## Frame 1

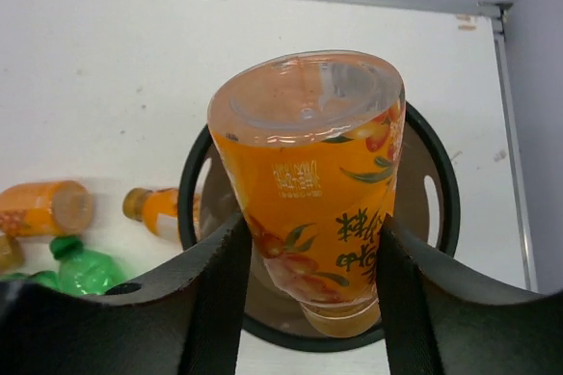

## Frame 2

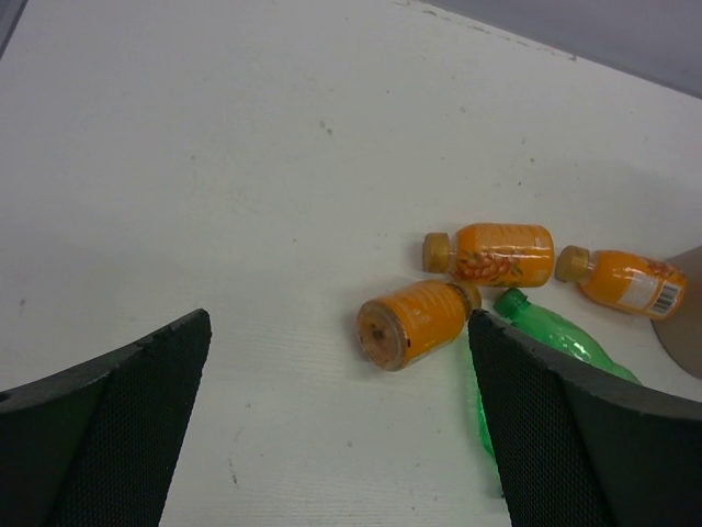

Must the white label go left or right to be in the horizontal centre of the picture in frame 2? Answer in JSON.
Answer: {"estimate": "left"}
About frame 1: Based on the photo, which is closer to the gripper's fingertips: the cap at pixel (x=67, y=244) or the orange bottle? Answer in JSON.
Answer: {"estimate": "orange bottle"}
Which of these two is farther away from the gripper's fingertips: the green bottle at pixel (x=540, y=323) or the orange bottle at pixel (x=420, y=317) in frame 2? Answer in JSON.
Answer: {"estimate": "green bottle"}
